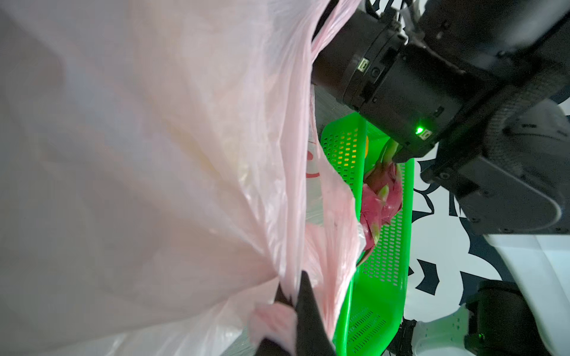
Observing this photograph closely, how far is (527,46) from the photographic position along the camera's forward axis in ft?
0.29

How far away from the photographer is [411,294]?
0.73 metres

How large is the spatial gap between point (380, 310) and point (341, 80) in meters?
0.43

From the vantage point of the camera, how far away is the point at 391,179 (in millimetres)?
381

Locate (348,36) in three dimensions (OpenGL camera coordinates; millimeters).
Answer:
(32, 71, -114)

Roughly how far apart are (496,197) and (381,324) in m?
0.35

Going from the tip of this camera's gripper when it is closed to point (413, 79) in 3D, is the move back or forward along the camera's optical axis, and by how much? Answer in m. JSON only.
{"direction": "forward", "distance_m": 0.019}

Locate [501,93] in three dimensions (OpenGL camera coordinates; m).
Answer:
(0.108, 0.037, -0.103)

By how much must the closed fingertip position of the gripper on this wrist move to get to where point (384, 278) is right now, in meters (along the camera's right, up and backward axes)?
(0.196, -0.166, -0.330)

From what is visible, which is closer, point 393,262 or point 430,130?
point 430,130

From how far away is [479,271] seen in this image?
24.54 inches

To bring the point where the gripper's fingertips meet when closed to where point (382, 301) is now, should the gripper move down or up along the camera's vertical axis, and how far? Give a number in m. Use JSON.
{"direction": "down", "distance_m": 0.200}

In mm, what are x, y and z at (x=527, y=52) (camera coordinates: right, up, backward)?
(109, 51, -91)

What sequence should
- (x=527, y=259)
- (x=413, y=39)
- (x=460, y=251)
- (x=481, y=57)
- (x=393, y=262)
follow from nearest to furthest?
(x=481, y=57)
(x=413, y=39)
(x=527, y=259)
(x=393, y=262)
(x=460, y=251)

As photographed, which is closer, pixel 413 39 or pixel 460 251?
pixel 413 39

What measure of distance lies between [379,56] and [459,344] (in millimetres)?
410

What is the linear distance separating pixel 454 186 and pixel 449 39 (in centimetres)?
8.0

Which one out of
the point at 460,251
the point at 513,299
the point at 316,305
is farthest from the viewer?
the point at 460,251

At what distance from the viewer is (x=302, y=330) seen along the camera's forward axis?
6.1cm

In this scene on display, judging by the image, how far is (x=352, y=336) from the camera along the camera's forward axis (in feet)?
1.06

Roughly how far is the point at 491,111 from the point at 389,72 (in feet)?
0.18

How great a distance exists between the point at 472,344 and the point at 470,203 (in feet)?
0.92

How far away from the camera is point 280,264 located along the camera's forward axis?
90 millimetres

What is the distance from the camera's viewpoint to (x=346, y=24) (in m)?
0.11

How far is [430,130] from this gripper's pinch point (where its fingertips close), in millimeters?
116

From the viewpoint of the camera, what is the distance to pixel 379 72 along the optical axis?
0.12 metres

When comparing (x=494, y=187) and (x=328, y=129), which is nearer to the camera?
(x=494, y=187)
